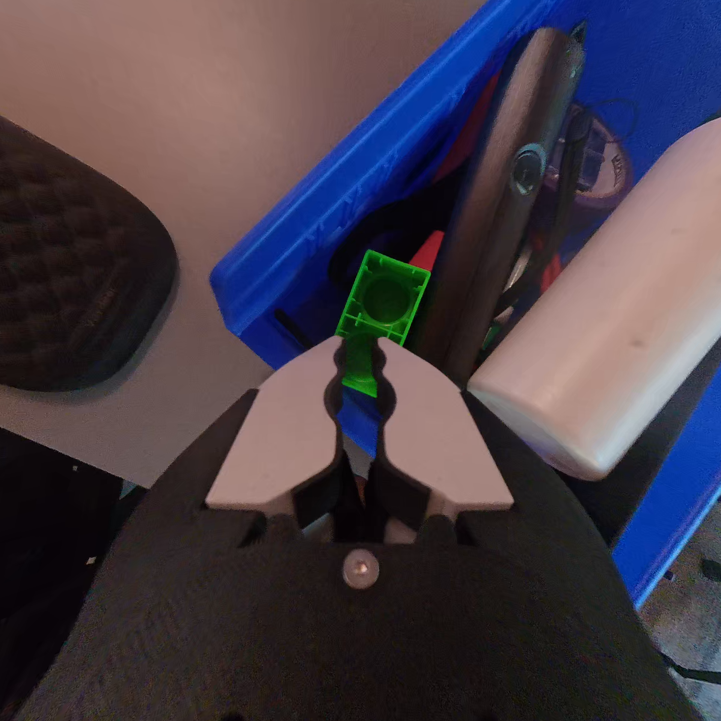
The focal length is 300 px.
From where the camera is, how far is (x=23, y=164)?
156mm

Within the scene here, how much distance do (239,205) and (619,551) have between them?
277 millimetres

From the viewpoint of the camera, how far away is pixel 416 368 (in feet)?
0.35

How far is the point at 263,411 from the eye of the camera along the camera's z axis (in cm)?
8.7

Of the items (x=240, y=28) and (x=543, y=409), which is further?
(x=240, y=28)

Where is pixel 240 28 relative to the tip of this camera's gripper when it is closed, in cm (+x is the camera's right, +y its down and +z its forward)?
(-7.6, -20.2, 4.7)

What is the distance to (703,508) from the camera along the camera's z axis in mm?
133

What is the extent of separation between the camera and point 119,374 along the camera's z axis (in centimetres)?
18.4

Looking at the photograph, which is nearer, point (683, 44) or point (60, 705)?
point (60, 705)

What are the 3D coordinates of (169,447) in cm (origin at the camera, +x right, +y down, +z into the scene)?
(-12.0, 5.4, 18.9)

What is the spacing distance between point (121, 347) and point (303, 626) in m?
0.19

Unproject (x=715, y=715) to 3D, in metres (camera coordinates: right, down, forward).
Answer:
(1.393, 1.393, 1.188)

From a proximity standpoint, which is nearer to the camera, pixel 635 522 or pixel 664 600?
pixel 635 522

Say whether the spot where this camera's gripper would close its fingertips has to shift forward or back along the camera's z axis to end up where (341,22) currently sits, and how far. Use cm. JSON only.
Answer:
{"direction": "forward", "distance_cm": 5.8}

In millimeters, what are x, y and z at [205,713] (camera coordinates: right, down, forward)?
(-19, 43, 37)

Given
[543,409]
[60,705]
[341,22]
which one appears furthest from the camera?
[341,22]

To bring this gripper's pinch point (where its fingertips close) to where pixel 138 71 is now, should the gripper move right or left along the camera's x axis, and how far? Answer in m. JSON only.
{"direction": "left", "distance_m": 0.133}

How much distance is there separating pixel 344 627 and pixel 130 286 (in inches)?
7.63

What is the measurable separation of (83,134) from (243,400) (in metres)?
0.21

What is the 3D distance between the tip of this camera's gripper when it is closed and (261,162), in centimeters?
14.5

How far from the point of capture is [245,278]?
0.11 m

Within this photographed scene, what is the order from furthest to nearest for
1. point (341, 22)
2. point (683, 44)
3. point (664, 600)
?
point (664, 600)
point (341, 22)
point (683, 44)

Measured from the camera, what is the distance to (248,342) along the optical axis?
14.9cm

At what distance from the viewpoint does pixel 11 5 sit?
0.17 meters

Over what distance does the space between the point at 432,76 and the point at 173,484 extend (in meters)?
0.15

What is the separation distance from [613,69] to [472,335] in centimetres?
20.6

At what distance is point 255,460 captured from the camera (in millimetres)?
73
